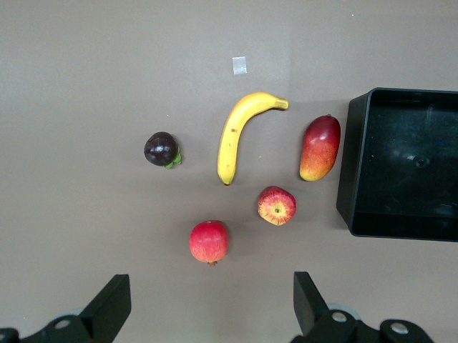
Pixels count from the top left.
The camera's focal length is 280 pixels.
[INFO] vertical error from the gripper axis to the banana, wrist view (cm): up 16
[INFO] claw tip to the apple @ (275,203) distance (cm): 34
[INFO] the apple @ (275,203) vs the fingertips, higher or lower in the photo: higher
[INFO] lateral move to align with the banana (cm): right 5
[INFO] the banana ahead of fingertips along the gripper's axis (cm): 34
